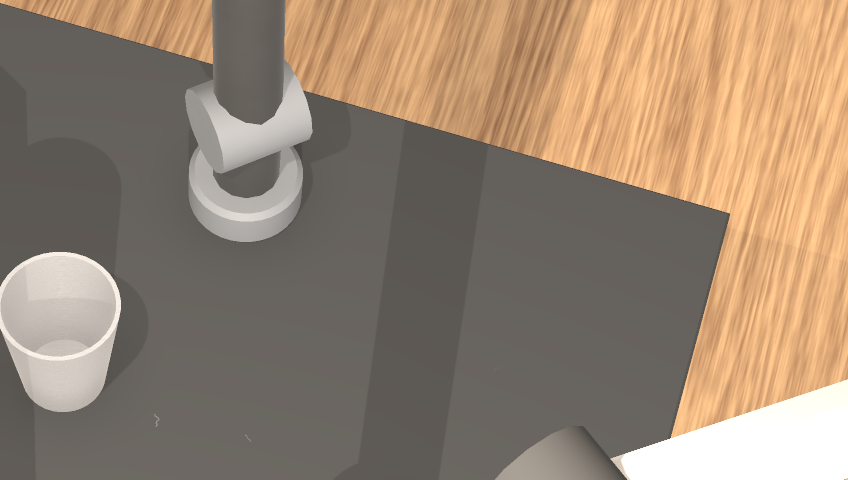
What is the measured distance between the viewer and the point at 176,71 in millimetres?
1823

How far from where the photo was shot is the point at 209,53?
111.34 inches

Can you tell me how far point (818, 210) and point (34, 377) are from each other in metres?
1.344

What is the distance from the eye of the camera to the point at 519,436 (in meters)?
1.700

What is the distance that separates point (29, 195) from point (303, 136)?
0.686ft

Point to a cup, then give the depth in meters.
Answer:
(60,324), 1.691 meters

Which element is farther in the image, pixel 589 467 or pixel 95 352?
pixel 95 352

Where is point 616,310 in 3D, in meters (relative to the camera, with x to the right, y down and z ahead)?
(0.131, 0.048, 1.755)

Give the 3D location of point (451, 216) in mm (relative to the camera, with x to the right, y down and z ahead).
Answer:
(19, -16, 1782)

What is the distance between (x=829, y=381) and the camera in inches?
105.70

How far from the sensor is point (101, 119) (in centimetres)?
179.8

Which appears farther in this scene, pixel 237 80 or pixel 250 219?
pixel 250 219

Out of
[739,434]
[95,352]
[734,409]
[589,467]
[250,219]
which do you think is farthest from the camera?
[734,409]

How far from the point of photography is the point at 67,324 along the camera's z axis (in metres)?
1.691

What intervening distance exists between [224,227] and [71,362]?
183mm

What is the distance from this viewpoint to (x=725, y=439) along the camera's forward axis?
3.756ft

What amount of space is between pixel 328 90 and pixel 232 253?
3.536ft

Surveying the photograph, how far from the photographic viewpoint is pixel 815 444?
1.184 metres
